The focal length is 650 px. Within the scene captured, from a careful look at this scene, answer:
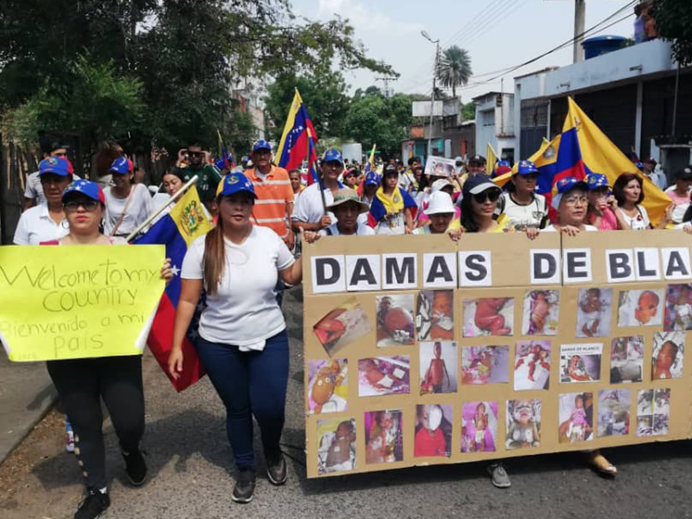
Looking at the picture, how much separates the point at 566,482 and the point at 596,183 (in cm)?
225

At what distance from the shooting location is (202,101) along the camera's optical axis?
1562 cm

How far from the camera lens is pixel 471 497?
370 cm

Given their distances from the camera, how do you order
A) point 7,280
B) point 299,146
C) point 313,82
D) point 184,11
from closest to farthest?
1. point 7,280
2. point 299,146
3. point 184,11
4. point 313,82

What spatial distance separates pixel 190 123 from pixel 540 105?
19190 mm

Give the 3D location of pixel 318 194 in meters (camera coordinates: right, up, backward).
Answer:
(-0.25, 0.60, -6.02)

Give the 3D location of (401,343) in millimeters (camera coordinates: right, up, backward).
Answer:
(311, -474, -3691)

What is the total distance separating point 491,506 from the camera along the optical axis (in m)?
3.60

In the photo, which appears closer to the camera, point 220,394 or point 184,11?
point 220,394

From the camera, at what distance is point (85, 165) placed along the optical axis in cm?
1302

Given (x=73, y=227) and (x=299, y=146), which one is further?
(x=299, y=146)

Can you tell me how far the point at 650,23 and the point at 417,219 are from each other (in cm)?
1733

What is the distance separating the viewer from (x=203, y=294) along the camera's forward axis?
148 inches

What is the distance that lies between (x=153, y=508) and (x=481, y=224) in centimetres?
262

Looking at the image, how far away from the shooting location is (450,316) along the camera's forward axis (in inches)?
147

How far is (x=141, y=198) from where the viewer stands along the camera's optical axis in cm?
554

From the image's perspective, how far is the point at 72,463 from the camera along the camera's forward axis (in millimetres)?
4188

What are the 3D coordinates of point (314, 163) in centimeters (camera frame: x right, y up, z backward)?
(-30, 91, -621)

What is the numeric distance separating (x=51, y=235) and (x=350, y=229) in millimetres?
1972

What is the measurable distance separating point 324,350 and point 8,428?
252 centimetres

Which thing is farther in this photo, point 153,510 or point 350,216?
point 350,216

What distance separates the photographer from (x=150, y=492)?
12.5 feet

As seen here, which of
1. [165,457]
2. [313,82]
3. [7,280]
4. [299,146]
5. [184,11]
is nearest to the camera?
[7,280]
